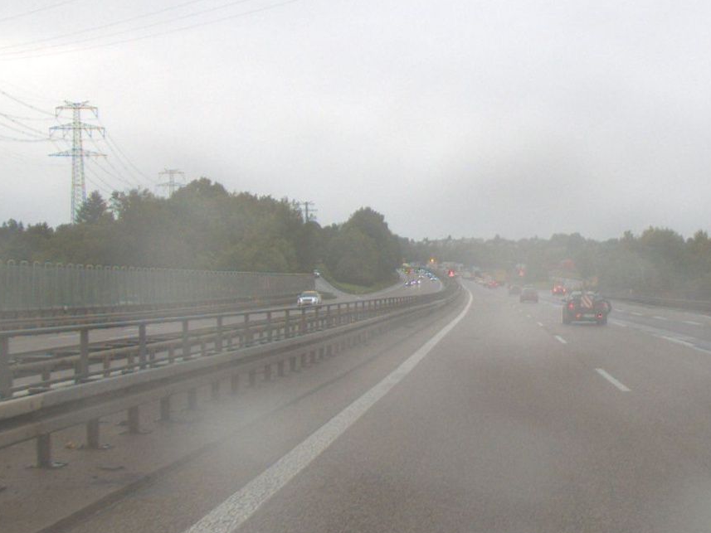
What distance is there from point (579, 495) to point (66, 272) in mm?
74152

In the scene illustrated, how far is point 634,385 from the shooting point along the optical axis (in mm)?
22508

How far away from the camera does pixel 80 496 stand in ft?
32.3

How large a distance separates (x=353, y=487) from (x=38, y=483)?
7.76 ft

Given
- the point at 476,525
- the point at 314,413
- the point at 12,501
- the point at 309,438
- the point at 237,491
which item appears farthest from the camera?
the point at 314,413

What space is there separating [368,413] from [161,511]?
771cm

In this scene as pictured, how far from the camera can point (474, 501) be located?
390 inches

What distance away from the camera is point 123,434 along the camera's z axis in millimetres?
13814

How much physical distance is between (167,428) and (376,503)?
5.10 m

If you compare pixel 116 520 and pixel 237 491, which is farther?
pixel 237 491

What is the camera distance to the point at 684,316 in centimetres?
7683

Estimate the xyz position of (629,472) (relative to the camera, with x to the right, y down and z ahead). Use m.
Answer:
(2.36, 1.71, 11.40)

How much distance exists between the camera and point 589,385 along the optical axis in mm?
22509

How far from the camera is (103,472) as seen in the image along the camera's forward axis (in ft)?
36.2

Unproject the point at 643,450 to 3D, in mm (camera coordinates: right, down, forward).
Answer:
(2848, 1743, 13070)

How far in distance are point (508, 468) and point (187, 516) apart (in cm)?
342

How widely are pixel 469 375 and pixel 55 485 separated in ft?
49.9

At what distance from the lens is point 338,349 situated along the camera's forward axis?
31001 mm

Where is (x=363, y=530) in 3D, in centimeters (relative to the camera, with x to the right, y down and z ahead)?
(5, 165, 879)

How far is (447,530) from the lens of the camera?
8759mm

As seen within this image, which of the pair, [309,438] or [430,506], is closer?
[430,506]

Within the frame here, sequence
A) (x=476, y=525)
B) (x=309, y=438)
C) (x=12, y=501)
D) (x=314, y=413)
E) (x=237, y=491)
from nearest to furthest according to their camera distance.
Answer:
1. (x=476, y=525)
2. (x=12, y=501)
3. (x=237, y=491)
4. (x=309, y=438)
5. (x=314, y=413)

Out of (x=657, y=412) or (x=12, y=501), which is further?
(x=657, y=412)
